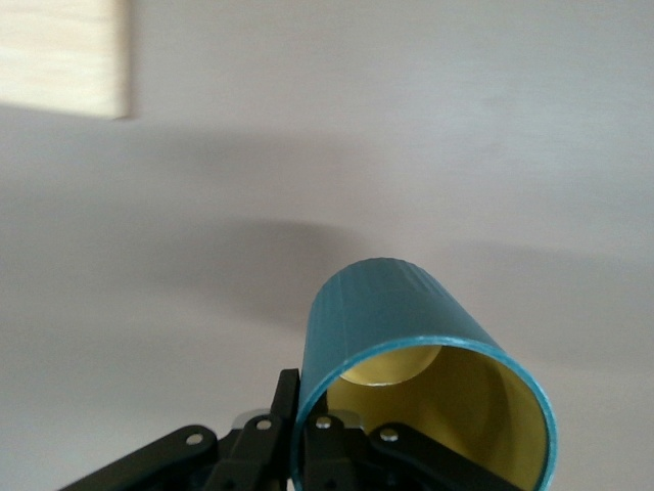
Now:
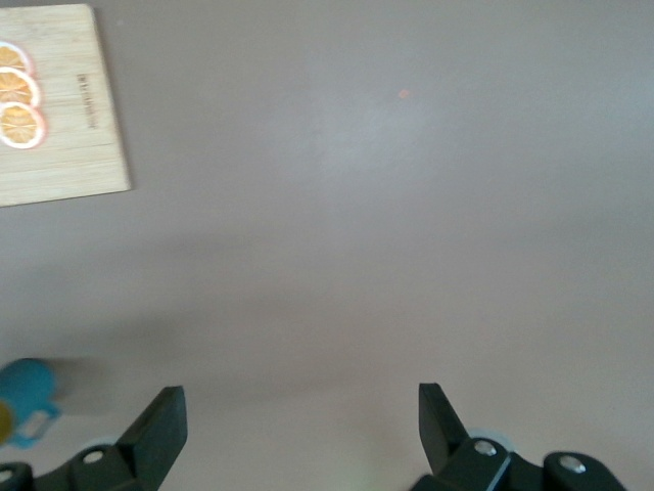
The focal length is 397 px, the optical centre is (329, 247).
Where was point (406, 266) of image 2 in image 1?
[559, 391]
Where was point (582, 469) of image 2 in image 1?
on the gripper
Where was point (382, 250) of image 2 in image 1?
[529, 353]
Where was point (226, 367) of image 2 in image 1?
hidden
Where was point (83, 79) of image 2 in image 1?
out of view
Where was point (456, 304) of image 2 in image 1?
[622, 477]
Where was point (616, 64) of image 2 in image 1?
out of view
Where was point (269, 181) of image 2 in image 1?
[365, 174]
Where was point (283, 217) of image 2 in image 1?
[371, 246]
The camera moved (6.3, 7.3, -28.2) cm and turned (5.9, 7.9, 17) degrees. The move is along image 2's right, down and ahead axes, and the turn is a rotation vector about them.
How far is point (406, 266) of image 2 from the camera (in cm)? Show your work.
In image 1: (559, 391)
Lens distortion: small
With the camera's turn undone = (559, 391) rotated by (-5.9, -7.9, -17) degrees = (533, 362)
Disparity in x = 533 - 406 = 127 px
Pixels from centre = 533 - 329 = 204 px
Depth = (focal length · move right - pixels from centre · move ahead) / disparity = (397 · 6.3 - 204 · (-28.2)) / 127 = (2501.1 - (-5752.8)) / 127 = 8253.9 / 127 = 65.0 cm
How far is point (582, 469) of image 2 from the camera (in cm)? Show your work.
In image 1: it moves with the camera, so can't triangulate
Depth ≈ 9.2 cm
